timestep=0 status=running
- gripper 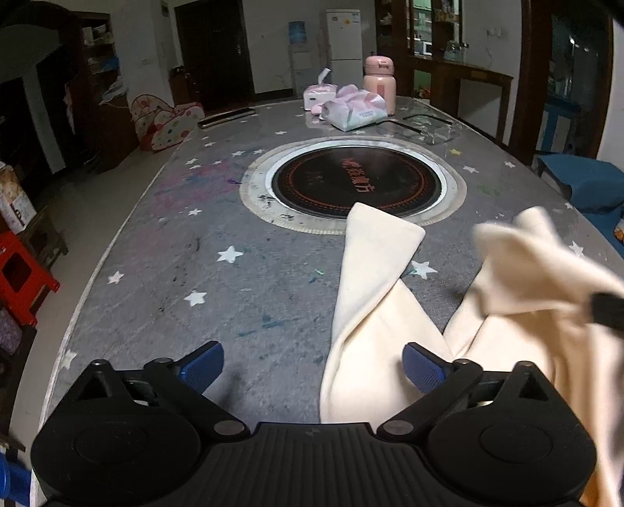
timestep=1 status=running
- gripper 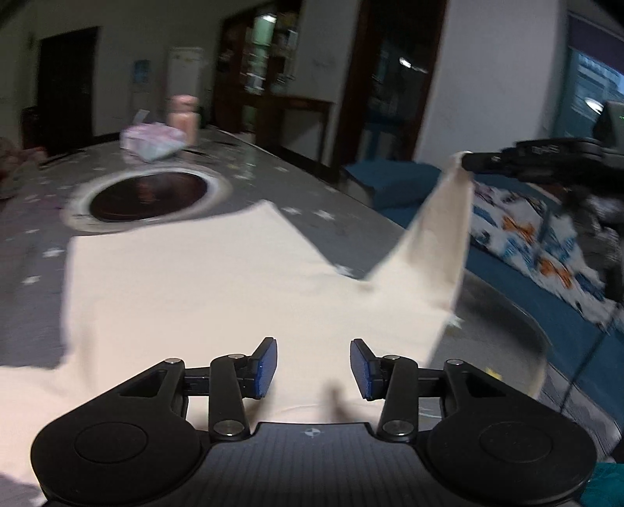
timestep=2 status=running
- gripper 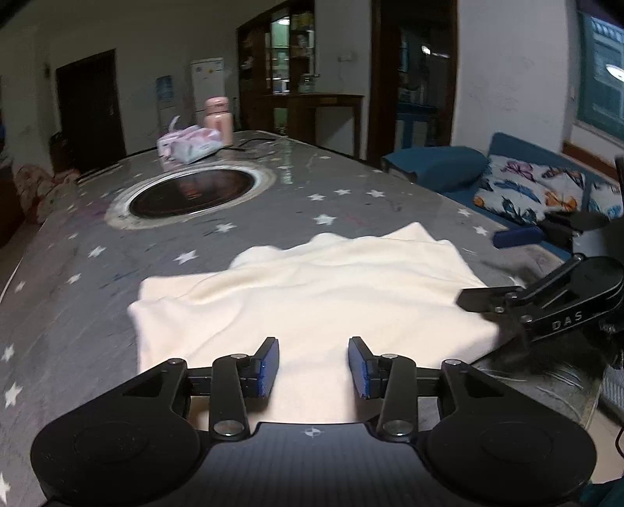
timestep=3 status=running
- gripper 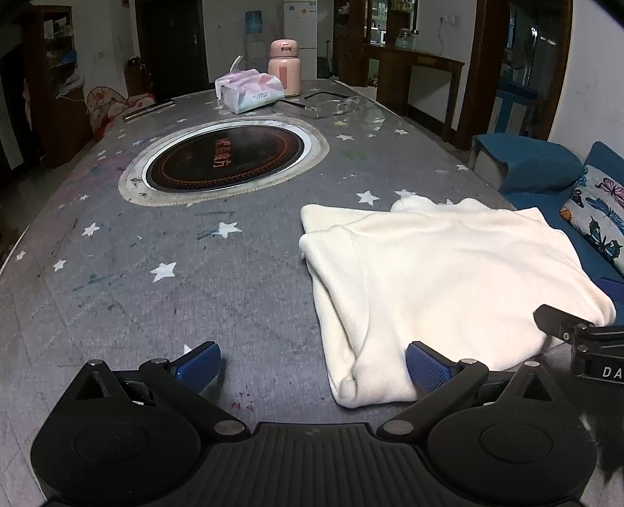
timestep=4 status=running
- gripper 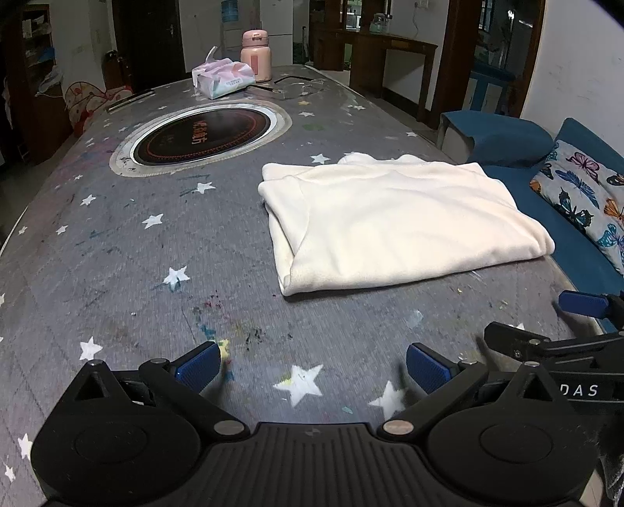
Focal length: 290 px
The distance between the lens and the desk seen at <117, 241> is 0.24 meters.
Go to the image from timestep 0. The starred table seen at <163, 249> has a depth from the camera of 0.29 meters.
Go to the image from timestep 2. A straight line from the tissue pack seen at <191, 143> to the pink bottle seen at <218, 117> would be 0.14 meters long.
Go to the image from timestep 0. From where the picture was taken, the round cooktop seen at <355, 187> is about 0.36 meters away.
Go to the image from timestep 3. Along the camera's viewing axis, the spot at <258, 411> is 0.14 meters out.
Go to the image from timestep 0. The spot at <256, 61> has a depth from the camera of 3.50 meters.
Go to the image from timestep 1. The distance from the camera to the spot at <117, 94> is 2.98 meters.
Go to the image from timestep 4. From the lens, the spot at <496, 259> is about 0.22 meters away.
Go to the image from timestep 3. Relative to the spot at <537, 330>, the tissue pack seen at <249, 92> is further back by 0.34 meters.
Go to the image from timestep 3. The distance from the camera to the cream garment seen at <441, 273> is 0.18 meters.
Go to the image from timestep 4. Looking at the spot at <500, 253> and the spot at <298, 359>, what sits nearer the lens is the spot at <298, 359>.
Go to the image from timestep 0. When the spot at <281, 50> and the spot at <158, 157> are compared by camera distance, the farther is the spot at <281, 50>.
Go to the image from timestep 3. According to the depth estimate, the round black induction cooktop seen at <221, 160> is 0.36 meters from the camera.
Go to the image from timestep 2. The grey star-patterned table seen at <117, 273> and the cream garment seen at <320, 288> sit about 0.22 meters from each other.
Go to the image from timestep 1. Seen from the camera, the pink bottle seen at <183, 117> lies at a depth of 0.63 meters.
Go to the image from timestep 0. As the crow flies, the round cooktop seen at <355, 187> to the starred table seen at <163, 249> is 0.24 meters.
